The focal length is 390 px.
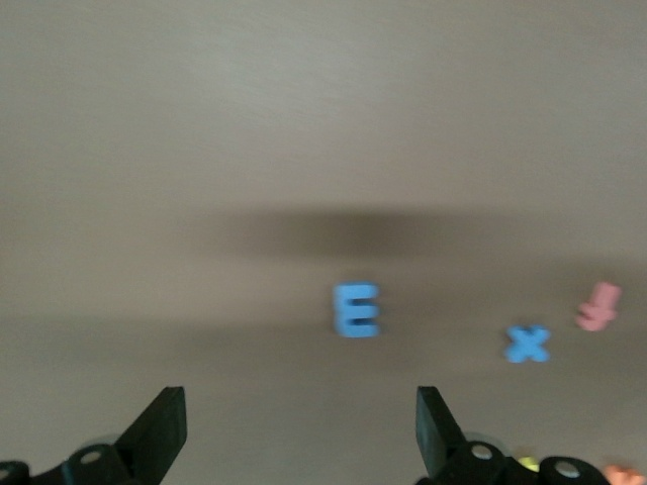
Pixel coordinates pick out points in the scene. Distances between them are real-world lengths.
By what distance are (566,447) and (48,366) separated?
376mm

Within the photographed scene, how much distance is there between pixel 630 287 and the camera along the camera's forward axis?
0.839 ft

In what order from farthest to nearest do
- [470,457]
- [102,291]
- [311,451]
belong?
[311,451] > [102,291] > [470,457]

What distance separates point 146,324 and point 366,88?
20.5 cm

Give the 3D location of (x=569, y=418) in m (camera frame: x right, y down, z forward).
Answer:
(0.176, 0.125, 0.282)

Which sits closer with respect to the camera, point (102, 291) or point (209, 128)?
point (209, 128)

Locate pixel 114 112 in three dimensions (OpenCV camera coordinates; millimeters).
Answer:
(-123, -78, 225)

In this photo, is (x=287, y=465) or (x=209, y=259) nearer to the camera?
(x=209, y=259)

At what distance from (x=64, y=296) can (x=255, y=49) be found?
19.8cm

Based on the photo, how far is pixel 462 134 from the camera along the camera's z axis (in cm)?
23.0

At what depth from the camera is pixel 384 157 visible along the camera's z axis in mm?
233

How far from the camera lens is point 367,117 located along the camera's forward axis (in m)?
0.227

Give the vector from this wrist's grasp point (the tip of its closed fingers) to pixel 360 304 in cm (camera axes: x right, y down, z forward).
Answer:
(3.2, -2.5, 8.8)

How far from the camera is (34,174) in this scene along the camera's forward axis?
0.234m

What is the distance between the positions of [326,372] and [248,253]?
0.099m

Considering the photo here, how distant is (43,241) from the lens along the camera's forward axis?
0.802ft

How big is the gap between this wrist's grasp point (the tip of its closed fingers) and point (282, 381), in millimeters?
113

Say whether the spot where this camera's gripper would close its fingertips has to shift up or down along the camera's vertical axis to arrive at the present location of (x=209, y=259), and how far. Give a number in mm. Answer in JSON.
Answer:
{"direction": "up", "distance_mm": 54}

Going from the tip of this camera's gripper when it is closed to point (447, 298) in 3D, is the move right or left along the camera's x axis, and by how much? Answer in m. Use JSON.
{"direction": "right", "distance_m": 0.090}

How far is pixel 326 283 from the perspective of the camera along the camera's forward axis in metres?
0.253

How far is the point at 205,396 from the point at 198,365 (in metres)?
0.025

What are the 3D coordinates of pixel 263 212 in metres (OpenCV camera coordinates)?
(-0.039, -0.021, 0.241)

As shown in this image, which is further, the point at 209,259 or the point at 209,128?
the point at 209,259

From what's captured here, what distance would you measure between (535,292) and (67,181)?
0.995ft

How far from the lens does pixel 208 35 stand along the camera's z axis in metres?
0.215

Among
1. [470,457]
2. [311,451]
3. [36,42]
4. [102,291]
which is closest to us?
[470,457]

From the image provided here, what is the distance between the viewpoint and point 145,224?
24.2 centimetres
